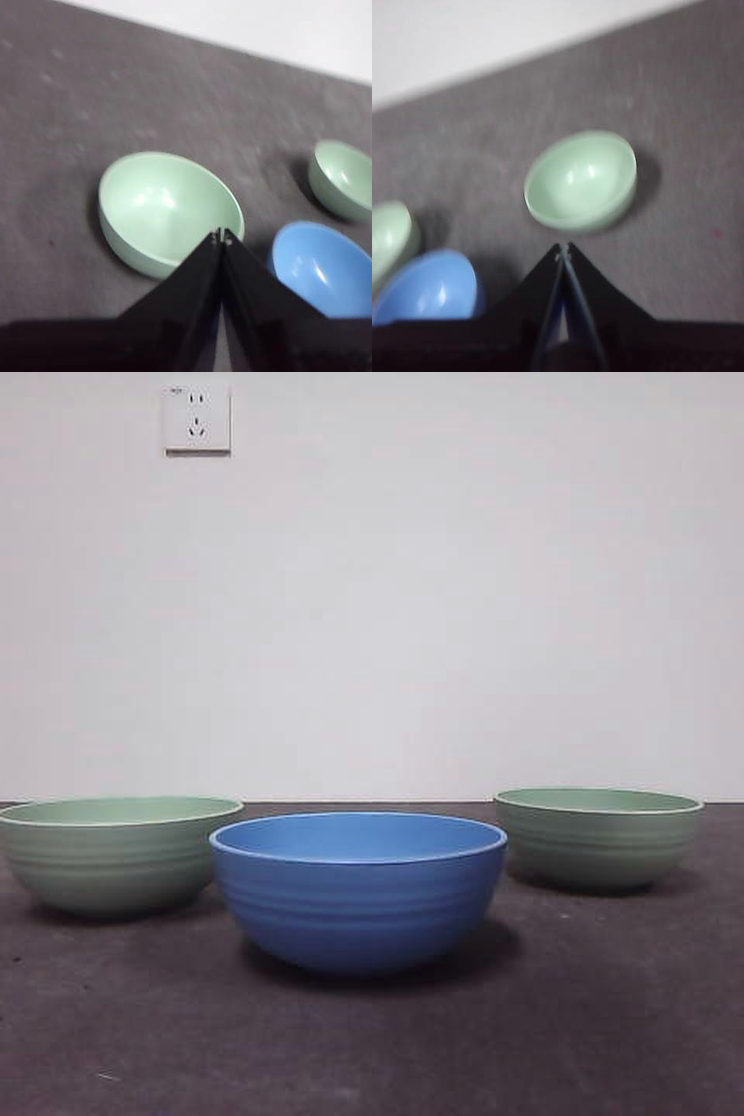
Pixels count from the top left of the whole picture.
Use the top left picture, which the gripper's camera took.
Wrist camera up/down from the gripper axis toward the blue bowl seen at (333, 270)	down
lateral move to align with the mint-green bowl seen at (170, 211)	5 centimeters to the left
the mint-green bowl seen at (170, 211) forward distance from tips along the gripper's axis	27 centimeters
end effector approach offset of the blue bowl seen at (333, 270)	26 centimeters
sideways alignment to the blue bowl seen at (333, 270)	12 centimeters to the right
